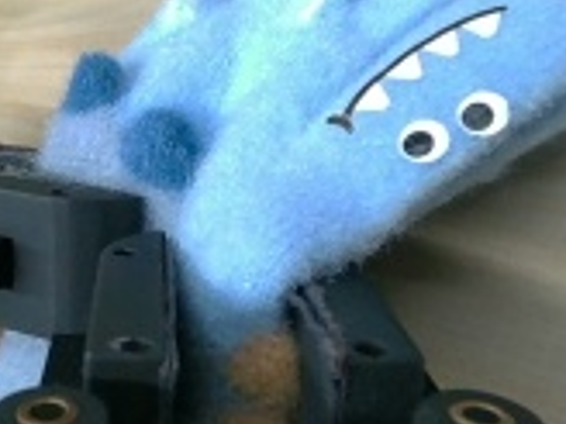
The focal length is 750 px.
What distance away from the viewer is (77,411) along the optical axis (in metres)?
0.06

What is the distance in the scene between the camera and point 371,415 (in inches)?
2.86

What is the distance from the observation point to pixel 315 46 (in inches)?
4.60

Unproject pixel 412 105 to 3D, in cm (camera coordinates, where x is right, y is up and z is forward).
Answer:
(1.7, 1.5, 11.0)

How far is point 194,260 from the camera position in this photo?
9.2 cm

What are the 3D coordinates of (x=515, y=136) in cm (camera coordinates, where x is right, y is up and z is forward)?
(3.1, 1.0, 11.2)

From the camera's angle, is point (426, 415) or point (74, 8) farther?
point (74, 8)

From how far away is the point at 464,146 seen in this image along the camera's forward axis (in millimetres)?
107

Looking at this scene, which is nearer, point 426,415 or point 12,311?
point 426,415

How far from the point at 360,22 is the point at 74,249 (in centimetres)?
5.6

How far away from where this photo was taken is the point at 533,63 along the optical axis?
0.11 m

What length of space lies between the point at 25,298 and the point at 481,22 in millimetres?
73

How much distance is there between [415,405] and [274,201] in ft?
0.10

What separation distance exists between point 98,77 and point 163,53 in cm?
1.2

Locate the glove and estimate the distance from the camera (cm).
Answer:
(346, 118), 11.2 cm

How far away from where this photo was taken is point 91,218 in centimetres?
9.8

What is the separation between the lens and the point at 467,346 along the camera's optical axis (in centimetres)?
12.1

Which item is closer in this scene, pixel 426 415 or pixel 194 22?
pixel 426 415
